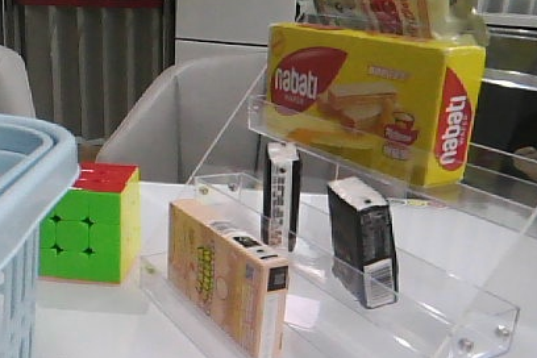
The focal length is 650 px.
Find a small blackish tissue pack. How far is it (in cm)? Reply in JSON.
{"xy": [362, 242], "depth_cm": 39.8}
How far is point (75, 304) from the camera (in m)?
0.566
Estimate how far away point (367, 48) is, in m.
0.455
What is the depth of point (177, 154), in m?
1.070
